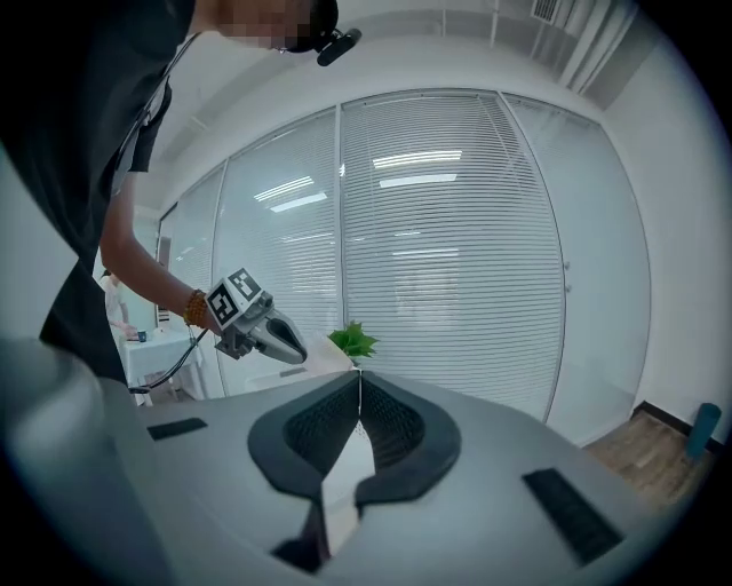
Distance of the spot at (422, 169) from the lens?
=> Depth: 74.1cm.
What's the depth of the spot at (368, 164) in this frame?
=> 81.2cm, roughly.
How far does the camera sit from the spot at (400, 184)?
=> I'd estimate 76.8cm.
